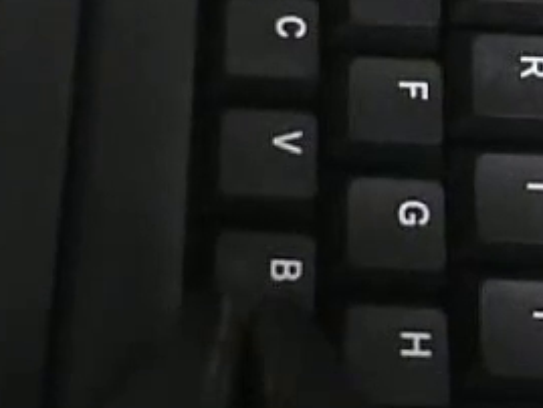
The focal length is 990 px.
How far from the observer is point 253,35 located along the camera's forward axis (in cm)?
15.3

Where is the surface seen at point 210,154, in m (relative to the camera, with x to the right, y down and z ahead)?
(-0.009, -0.007, 0.149)

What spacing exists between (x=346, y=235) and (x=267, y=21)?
0.036m

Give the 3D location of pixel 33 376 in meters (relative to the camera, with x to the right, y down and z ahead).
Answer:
(-0.034, 0.024, 0.141)

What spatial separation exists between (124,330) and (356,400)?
0.192ft

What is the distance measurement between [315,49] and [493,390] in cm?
5.6

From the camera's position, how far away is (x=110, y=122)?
149 millimetres

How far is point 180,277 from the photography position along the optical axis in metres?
0.143

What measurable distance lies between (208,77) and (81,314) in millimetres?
41

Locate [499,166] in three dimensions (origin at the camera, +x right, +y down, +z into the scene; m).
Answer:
(0.034, -0.006, 0.150)

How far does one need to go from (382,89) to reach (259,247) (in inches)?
1.22

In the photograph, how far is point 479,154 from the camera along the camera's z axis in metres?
0.151

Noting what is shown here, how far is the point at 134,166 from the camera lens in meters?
0.147

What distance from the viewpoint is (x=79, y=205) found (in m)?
0.147

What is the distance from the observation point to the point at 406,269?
0.478 ft

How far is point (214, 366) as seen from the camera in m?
0.097

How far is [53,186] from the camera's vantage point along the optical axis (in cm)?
14.8
